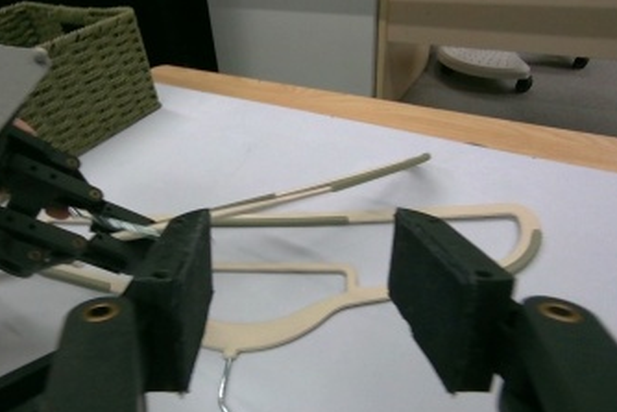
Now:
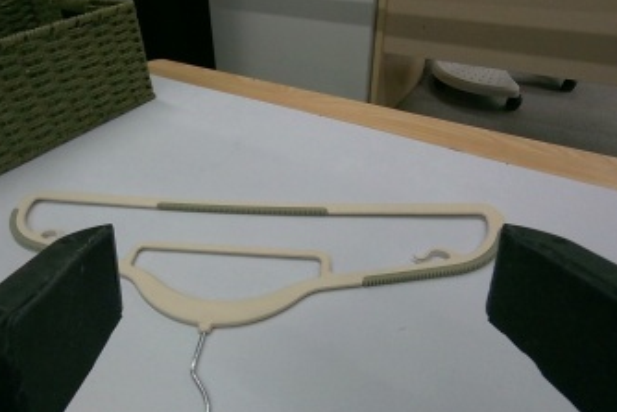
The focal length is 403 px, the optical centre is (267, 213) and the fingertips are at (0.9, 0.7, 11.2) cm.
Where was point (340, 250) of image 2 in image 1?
[365, 261]
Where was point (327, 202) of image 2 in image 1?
[348, 209]
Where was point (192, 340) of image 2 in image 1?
[217, 368]
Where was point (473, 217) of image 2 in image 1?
[503, 218]
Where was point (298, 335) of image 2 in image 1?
[328, 357]
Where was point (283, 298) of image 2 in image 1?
[310, 317]
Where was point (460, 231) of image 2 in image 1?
[490, 235]
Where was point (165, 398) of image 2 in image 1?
out of view
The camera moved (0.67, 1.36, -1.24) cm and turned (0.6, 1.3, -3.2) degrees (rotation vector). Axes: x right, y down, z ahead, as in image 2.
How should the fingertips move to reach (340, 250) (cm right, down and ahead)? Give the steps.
Same point in image 1: (365, 261)
Lens distortion: small
With the camera's turn undone = (365, 261) rotated by (-0.6, -1.3, 3.2) degrees = (353, 270)
Shift in y = 270 - 250 = 20 px
Pixels from centre = 270 - 213 = 57 px
Depth = (focal length * move down - pixels from centre * move ahead) / shift = (403 * 1.36 - 57 * (-1.24)) / 20 = (548.08 - (-70.68)) / 20 = 618.76 / 20 = 30.9 cm
Right of the camera = (x - centre x) * depth / focal length = (340 - 267) * 30.9 / 403 = 5.6 cm
Down from the camera = (y - centre y) * depth / focal length = (250 - 213) * 30.9 / 403 = 2.8 cm
From the fingertips = (right, down, depth) - fingertips = (5.6, 2.8, 30.9) - (0.9, 0.7, 11.2) = (4.7, 2.1, 19.7) cm
Is that point where the fingertips would close? no
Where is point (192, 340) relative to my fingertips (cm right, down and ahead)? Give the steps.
Same point in image 1: (217, 368)
Lens distortion: small
With the camera's turn undone = (217, 368) rotated by (-0.6, -1.3, 3.2) degrees = (199, 370)
Shift in y = 370 - 340 = 30 px
Pixels from centre = 370 - 213 = 157 px
Depth = (focal length * move down - pixels from centre * move ahead) / shift = (403 * 1.36 - 157 * (-1.24)) / 30 = (548.08 - (-194.68)) / 30 = 742.76 / 30 = 24.8 cm
Right of the camera = (x - centre x) * depth / focal length = (192 - 267) * 24.8 / 403 = -4.6 cm
Down from the camera = (y - centre y) * depth / focal length = (340 - 213) * 24.8 / 403 = 7.8 cm
From the fingertips = (right, down, depth) - fingertips = (-4.6, 7.8, 24.8) - (0.9, 0.7, 11.2) = (-5.5, 7.1, 13.6) cm
Is that point where the fingertips would close? no
